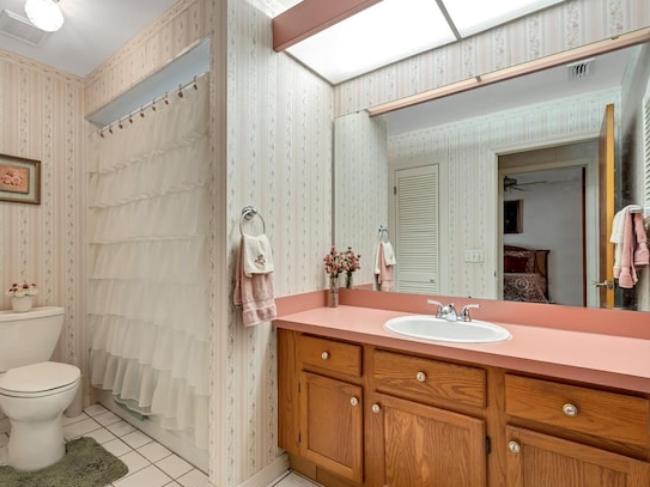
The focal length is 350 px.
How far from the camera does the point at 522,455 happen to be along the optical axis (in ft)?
3.92

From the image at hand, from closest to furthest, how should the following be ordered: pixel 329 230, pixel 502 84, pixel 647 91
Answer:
pixel 647 91 → pixel 502 84 → pixel 329 230

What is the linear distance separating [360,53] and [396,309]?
1.45 m

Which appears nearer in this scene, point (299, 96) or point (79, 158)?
point (299, 96)

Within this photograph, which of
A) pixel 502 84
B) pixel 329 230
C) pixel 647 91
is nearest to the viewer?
pixel 647 91

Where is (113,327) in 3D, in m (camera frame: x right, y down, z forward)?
(-1.43, 0.56, 2.27)

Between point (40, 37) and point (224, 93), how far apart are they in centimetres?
147

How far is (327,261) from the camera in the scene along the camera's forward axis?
7.02 feet

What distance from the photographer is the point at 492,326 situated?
5.24 feet

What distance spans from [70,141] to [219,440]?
236 centimetres

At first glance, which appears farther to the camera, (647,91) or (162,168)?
(162,168)

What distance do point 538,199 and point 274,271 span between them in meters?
1.29

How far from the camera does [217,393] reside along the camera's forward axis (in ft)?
5.25

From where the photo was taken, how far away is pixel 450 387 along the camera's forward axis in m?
1.32

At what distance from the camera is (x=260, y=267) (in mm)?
1606

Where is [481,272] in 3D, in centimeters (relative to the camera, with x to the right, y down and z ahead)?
(78, 14, 180)

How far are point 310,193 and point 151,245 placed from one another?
38.9 inches

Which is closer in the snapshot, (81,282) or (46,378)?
(46,378)

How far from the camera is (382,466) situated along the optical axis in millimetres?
1488

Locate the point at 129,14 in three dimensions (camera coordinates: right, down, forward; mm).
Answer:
(-1083, -1267, 1865)

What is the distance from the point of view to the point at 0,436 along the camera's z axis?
82.1 inches

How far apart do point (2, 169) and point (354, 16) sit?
237 centimetres

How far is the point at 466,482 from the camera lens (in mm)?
1290
